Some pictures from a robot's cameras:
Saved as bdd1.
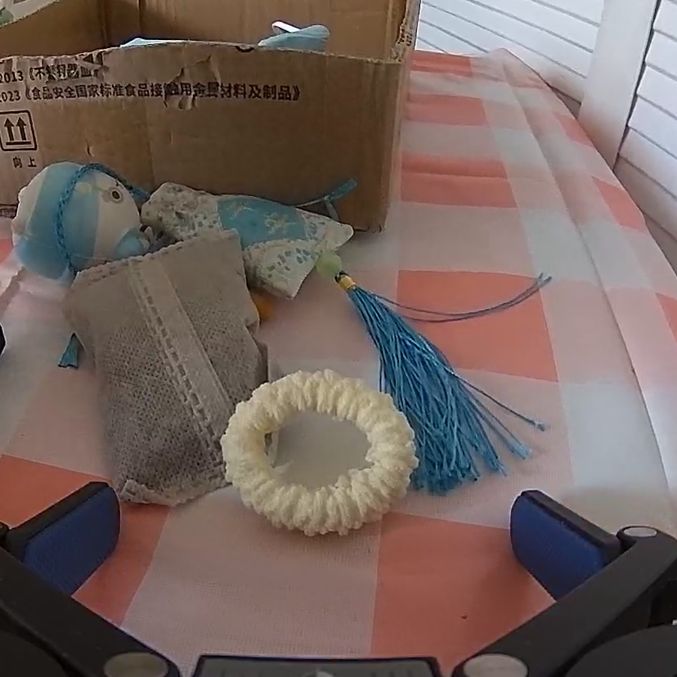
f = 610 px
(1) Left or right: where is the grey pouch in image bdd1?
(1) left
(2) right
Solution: (1)
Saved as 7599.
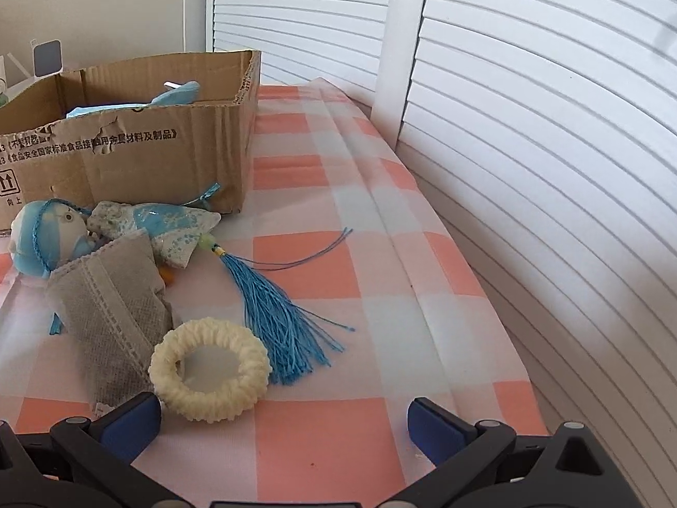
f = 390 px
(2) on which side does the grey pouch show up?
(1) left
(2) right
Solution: (1)
